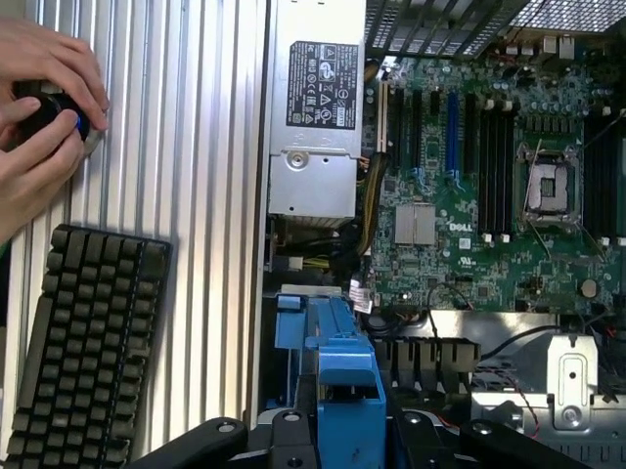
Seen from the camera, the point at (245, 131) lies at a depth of 18 in.
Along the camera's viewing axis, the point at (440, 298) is 17 in out.
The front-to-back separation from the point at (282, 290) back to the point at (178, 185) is 6 in.
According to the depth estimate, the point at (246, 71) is 18 in from the camera.
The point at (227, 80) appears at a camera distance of 18 in.
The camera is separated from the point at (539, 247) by 17 in.
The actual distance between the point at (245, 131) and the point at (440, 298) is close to 11 in.
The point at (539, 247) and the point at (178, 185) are 16 in apart.
